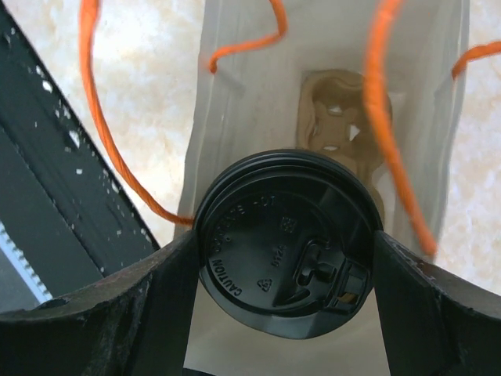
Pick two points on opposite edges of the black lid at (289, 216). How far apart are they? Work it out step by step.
Real size ≈ 8.1 cm
Opposite edges: (269, 333), (301, 151)
Apparent size = sqrt((301 - 269)^2 + (333 - 151)^2) = 185 px
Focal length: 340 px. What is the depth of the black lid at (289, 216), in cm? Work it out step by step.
Depth = focal length * real size / apparent size = 340 * 8.1 / 185 = 14.9 cm
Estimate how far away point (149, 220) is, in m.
0.382
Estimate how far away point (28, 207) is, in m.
0.352
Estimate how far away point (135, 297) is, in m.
0.081
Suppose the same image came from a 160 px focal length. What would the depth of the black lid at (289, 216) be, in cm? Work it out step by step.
Depth = focal length * real size / apparent size = 160 * 8.1 / 185 = 7.0 cm
